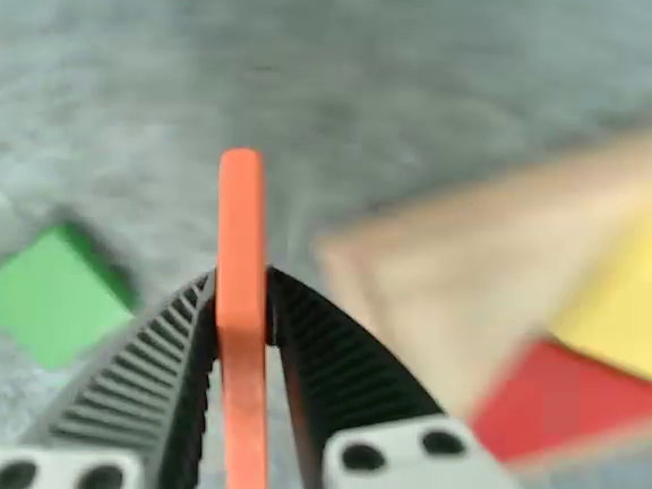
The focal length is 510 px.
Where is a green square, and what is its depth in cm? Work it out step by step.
Position in the image: (54, 297)
Edges: (19, 253), (92, 344)
Apparent size = √((92 - 19)² + (344 - 253)²) = 117 px
Physical size ≈ 3.5 cm
Distance from the camera = focal length · physical size / apparent size = 510 · 3.5 / 117 = 15.3 cm
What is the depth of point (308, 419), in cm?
8.4
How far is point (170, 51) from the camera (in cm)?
13.4
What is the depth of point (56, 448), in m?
0.074
